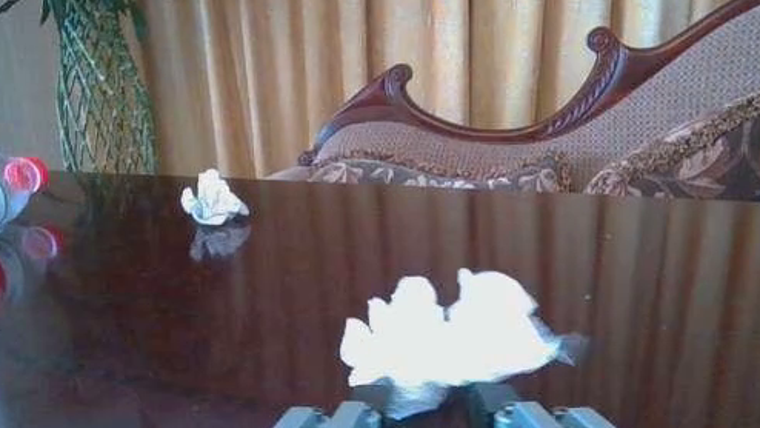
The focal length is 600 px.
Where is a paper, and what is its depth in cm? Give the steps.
Position in the image: (214, 202)
Endpoints: (193, 218), (228, 190)
Size in pixels = √((228 − 193)² + (218 − 190)²) = 45 px
Real size ≈ 3.5 cm
Depth = focal length × real size ÷ size in pixels = 600 × 3.5 ÷ 45 = 46.7 cm
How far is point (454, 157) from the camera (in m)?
1.630
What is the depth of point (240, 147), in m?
2.577
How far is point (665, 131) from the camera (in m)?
1.374
